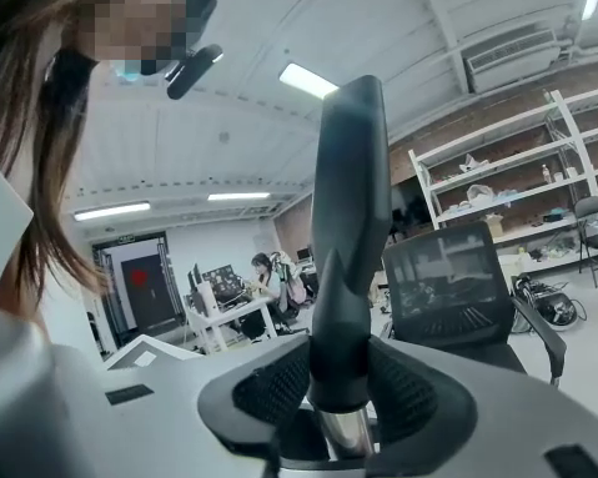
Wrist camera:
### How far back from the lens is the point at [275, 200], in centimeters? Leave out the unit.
551.9

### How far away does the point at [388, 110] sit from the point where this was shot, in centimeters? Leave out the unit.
258.8

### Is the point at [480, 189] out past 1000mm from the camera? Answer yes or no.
Yes.

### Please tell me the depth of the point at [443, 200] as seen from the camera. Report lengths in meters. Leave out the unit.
2.408

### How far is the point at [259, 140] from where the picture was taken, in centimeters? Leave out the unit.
291.2

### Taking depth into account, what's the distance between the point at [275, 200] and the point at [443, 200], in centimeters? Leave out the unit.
430.6

